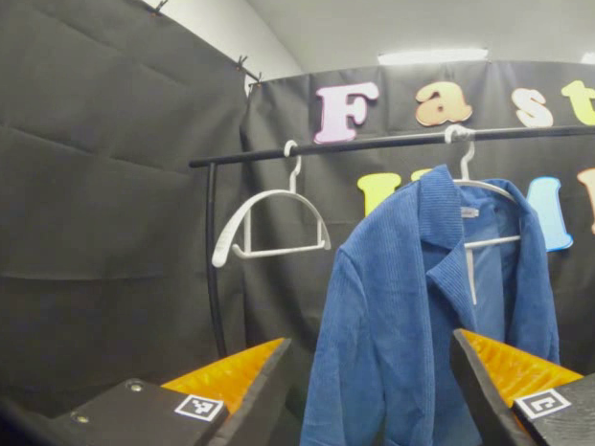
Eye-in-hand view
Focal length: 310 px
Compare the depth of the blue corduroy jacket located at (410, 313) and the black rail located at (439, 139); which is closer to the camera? The blue corduroy jacket.
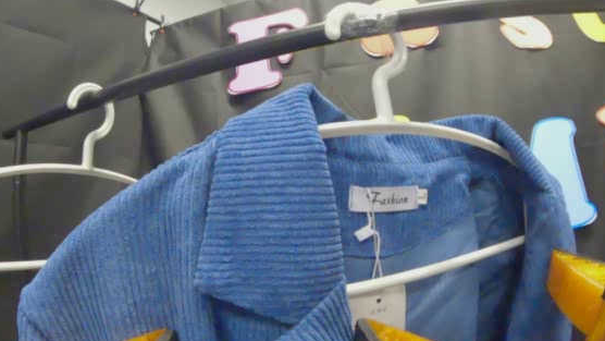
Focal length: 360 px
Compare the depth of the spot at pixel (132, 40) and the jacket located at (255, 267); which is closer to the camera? The jacket located at (255, 267).
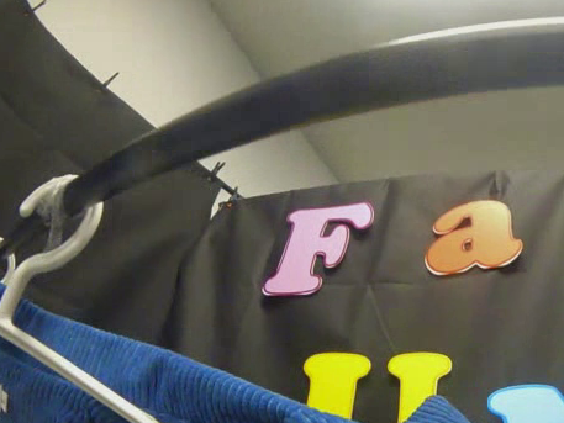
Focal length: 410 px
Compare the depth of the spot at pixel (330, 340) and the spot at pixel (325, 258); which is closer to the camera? The spot at pixel (330, 340).
